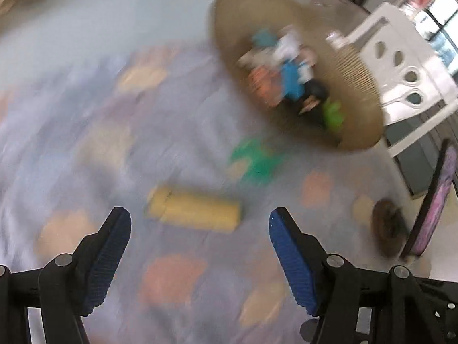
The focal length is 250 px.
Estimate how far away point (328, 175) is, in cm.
27.6
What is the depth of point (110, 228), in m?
0.091
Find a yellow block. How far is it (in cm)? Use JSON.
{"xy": [170, 205], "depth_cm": 19.7}
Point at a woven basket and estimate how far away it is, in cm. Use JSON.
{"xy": [241, 11], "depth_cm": 29.6}
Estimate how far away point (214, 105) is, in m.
0.270
